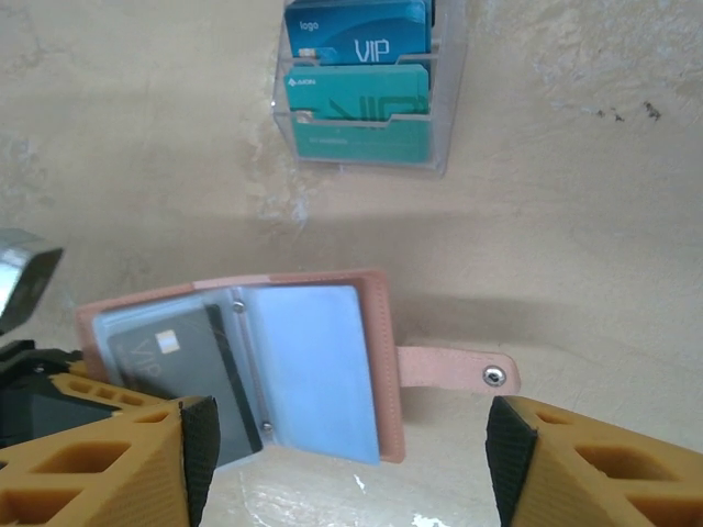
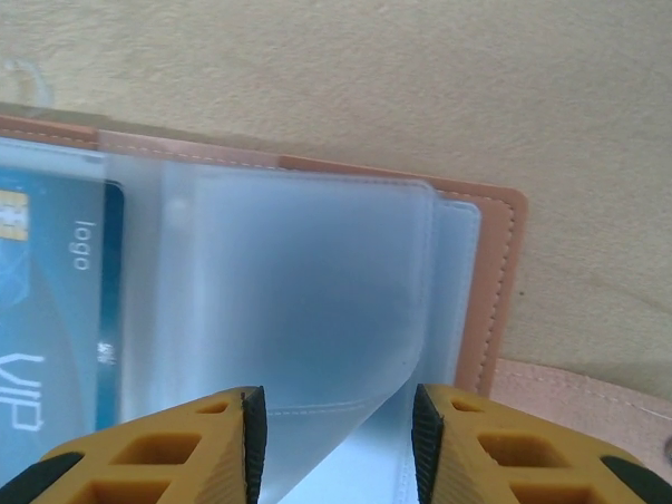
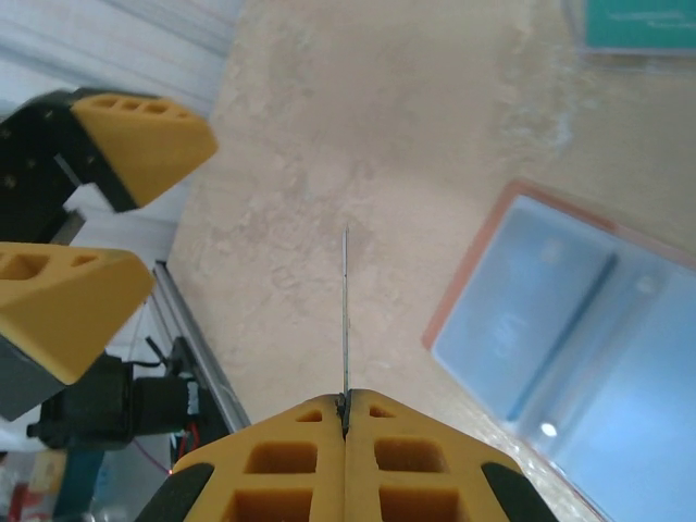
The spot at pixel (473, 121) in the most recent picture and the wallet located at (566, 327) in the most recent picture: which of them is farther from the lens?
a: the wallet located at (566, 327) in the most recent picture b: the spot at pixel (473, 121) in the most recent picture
b
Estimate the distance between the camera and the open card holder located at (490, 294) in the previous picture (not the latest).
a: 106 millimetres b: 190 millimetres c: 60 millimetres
a
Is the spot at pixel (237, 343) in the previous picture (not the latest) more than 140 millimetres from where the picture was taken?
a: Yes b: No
b
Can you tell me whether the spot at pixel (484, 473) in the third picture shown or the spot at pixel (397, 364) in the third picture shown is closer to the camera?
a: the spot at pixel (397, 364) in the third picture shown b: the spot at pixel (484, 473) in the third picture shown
b
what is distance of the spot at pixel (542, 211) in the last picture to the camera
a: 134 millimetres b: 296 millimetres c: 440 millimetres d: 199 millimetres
d
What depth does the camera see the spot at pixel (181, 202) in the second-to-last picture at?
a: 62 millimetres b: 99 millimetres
b
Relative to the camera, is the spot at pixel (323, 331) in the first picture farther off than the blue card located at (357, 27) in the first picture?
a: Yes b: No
b
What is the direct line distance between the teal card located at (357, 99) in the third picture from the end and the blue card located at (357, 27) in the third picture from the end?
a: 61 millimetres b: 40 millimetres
b
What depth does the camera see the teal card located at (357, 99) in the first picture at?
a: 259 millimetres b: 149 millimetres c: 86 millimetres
a
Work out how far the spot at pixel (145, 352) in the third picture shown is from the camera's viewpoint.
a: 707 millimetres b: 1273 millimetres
a
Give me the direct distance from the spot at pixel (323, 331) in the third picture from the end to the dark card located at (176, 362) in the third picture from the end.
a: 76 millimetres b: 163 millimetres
a
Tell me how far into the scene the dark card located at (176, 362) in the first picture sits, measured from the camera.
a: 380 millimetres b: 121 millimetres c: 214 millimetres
c
